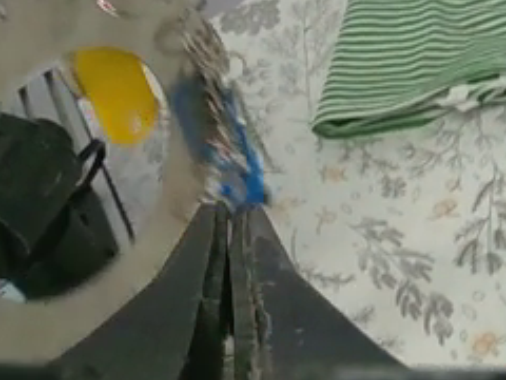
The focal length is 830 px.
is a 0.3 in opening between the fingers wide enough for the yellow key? no
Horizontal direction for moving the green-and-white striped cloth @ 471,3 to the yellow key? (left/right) left
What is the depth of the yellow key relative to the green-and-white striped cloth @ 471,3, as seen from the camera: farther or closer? closer
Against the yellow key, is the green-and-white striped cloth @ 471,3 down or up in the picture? up
